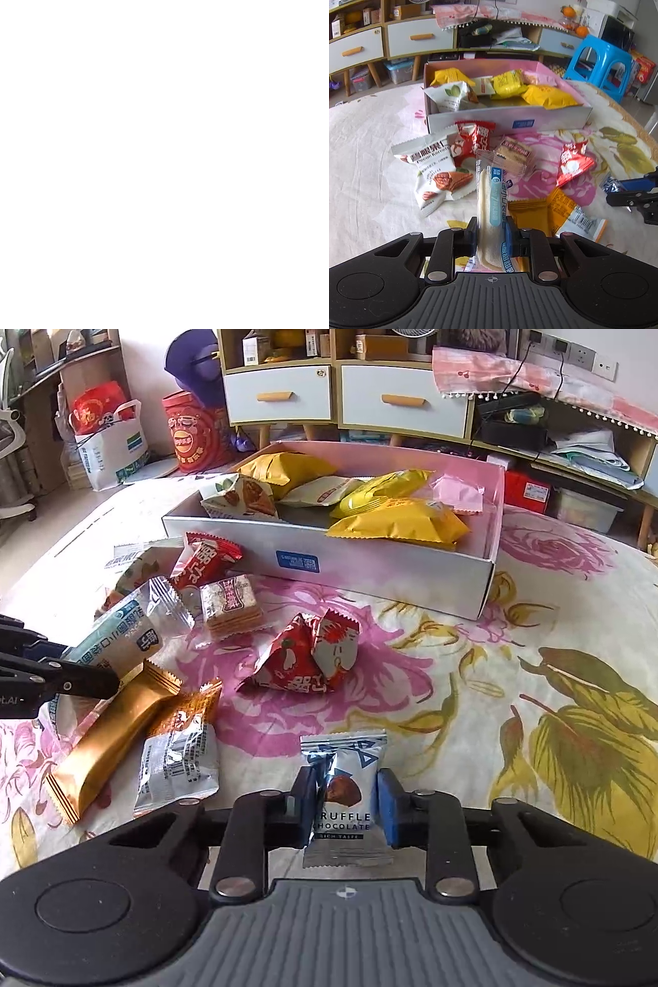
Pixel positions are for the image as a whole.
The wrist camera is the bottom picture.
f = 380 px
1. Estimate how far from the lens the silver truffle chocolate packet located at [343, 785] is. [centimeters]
11.7
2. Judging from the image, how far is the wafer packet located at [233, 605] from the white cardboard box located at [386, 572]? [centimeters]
9.5
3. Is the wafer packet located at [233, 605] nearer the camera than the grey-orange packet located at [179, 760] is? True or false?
False.
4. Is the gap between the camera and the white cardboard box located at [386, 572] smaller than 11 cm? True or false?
False.
